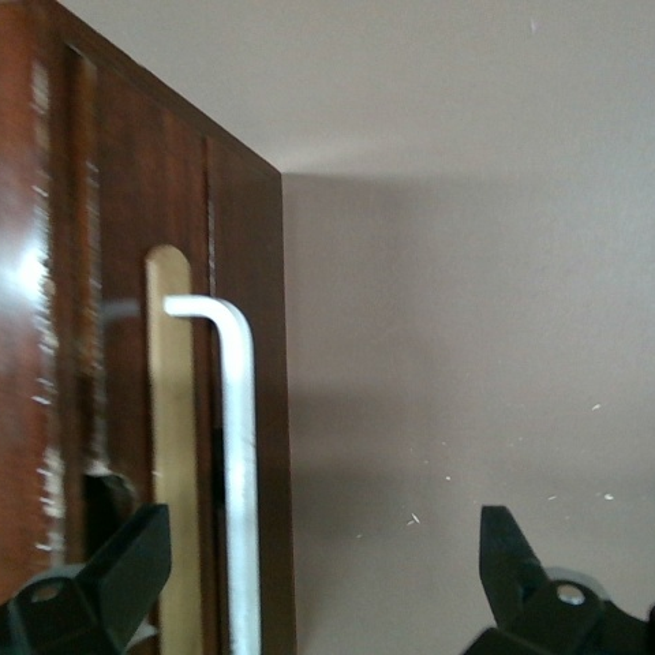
How far forward until the jaws are level with the white handle (cm)? 4.3 cm
sideways + vertical offset from gripper axis to the white handle
Answer in cm. left by 3.6 cm / up by 5.5 cm
